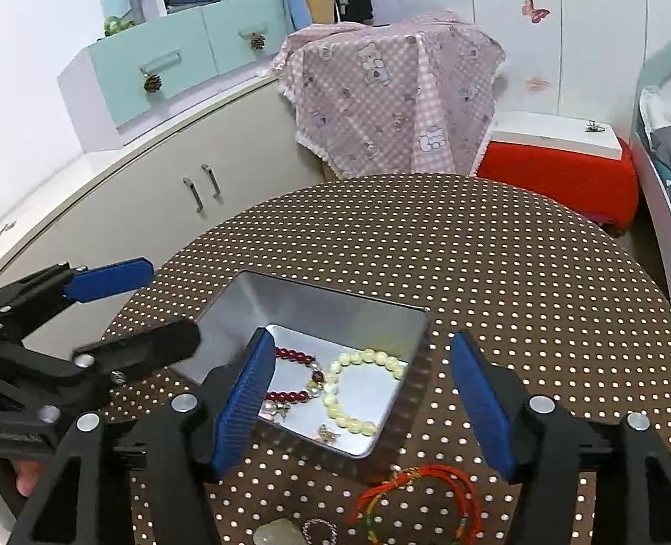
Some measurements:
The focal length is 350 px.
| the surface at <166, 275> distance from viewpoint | 384 millimetres |
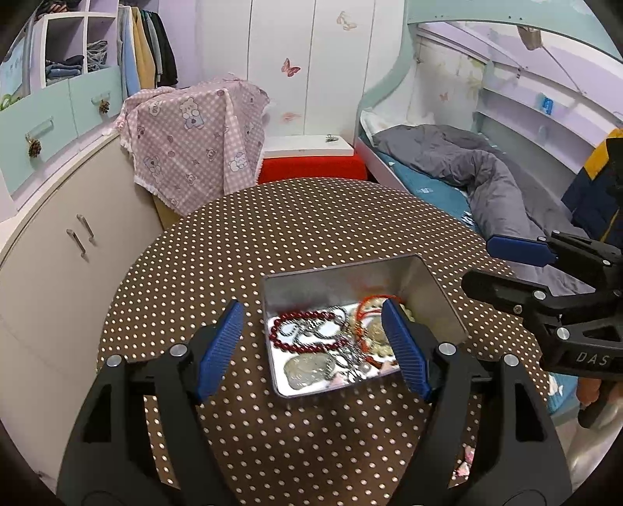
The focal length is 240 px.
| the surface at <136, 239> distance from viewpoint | 801 millimetres |
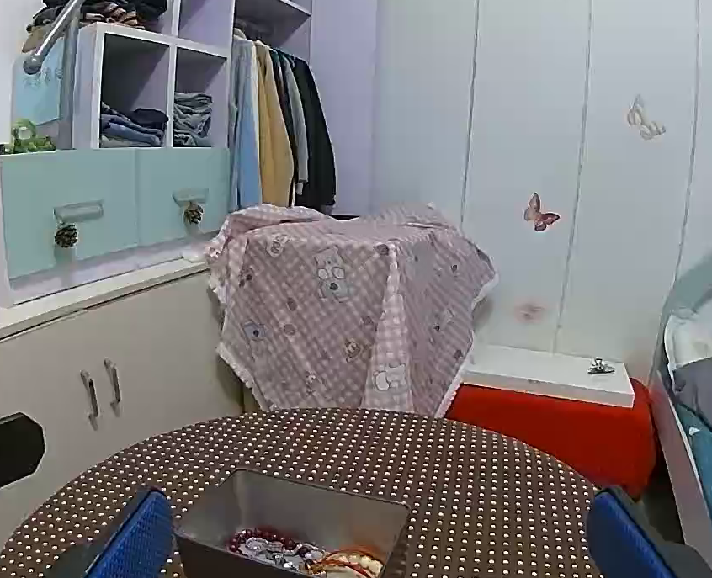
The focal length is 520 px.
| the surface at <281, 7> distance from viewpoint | 1598 millimetres |
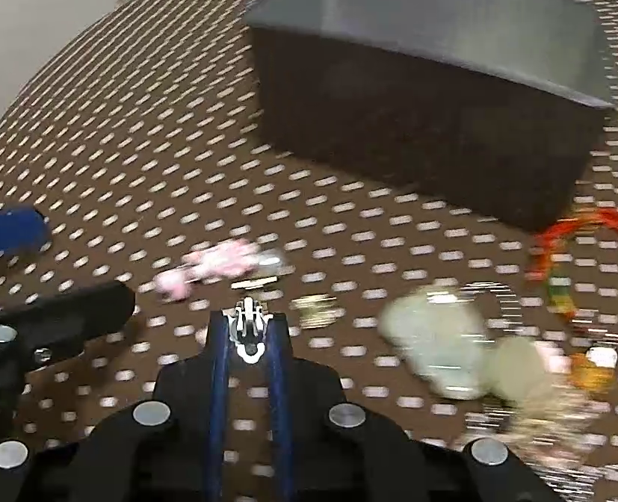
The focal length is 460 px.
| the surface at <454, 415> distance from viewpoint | 137 millimetres |
